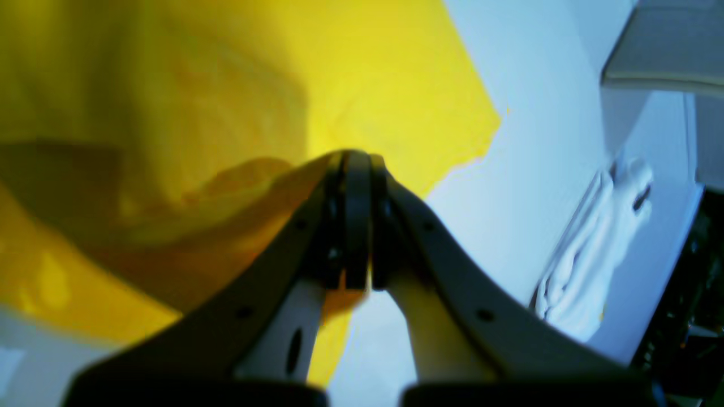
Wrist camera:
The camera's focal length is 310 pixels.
Of the surface at (485, 22) and the surface at (389, 274), which one is farther from the camera?
the surface at (485, 22)
Camera-to-surface at (447, 75) range? A rough figure will do.
219 mm
Quick one: depth of the surface at (333, 190)? A rough figure will do.
98 mm
If you measured straight from the surface at (447, 75) to the surface at (389, 274) with a ruler, what would you get? A rough figure will do.
174 mm
